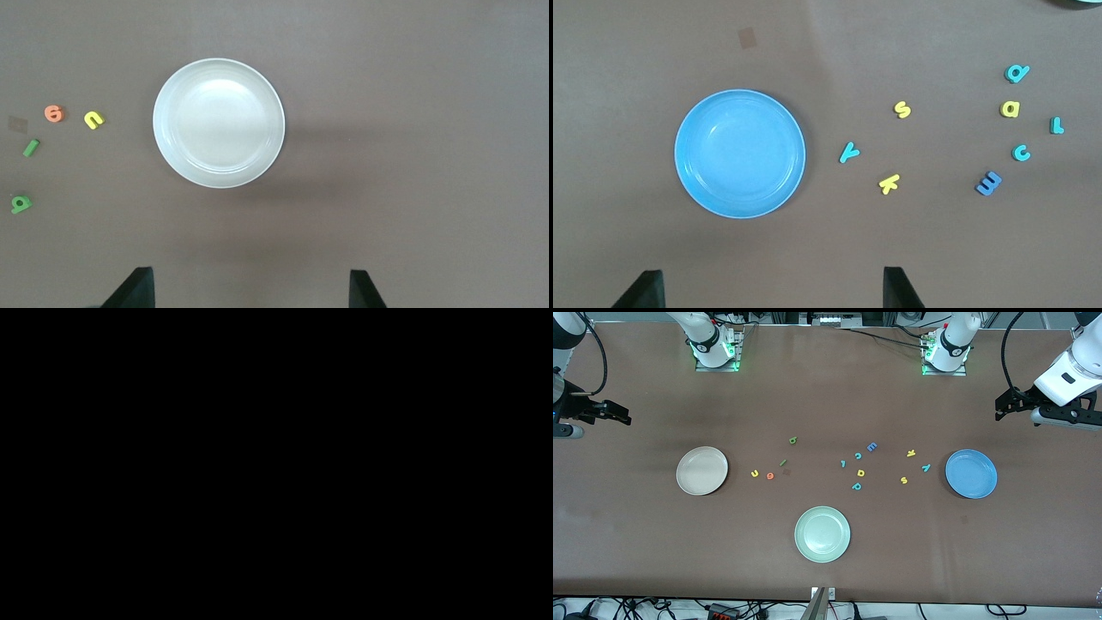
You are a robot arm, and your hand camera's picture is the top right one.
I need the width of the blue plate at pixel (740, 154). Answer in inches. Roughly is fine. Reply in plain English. Width-wise, the blue plate at pixel (740, 154) comes in at 8 in.
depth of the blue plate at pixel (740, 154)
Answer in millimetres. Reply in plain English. In camera coordinates, the blue plate at pixel (740, 154) has a depth of 578 mm.
